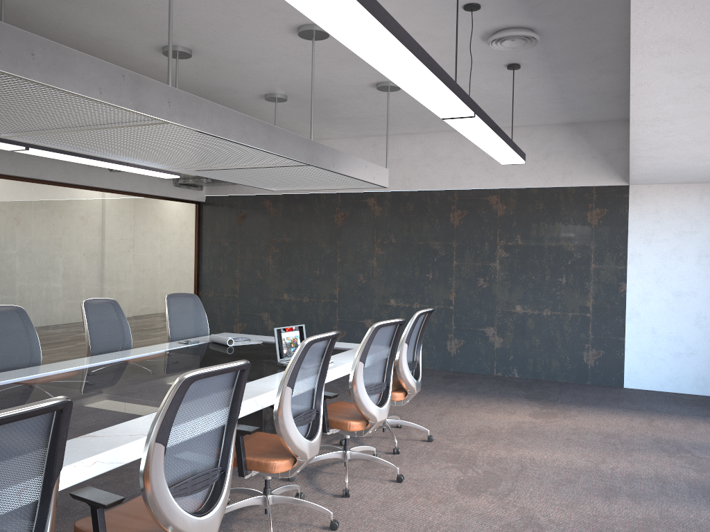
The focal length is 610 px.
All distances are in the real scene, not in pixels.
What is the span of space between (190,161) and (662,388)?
6187mm

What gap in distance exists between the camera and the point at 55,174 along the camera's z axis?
763cm

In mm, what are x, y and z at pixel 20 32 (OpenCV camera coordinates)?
(-1356, -949, 2493)

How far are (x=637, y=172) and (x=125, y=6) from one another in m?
5.19

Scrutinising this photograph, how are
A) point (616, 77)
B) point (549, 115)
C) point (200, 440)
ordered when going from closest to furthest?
point (200, 440) < point (616, 77) < point (549, 115)

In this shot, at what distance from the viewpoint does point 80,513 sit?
3.72 m

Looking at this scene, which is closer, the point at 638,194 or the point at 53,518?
the point at 53,518

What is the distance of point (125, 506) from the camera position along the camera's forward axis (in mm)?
2756

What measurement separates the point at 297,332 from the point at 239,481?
1.20 meters

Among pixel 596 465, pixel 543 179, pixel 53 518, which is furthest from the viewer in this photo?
pixel 543 179

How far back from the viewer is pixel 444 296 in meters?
8.65

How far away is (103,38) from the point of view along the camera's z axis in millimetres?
5089

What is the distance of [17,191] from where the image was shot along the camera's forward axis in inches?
287

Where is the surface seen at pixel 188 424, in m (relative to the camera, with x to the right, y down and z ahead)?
(-0.67, 0.64, 2.47)

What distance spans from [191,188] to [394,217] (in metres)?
3.41

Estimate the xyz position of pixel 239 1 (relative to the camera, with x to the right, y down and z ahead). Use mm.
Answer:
(-806, -1847, 4293)

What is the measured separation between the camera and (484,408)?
651 cm

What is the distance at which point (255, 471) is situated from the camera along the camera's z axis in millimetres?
3466

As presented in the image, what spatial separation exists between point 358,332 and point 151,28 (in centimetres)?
547

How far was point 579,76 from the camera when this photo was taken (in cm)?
588

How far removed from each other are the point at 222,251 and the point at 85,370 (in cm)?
596

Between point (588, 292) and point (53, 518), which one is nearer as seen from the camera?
point (53, 518)

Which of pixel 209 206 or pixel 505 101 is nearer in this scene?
pixel 505 101
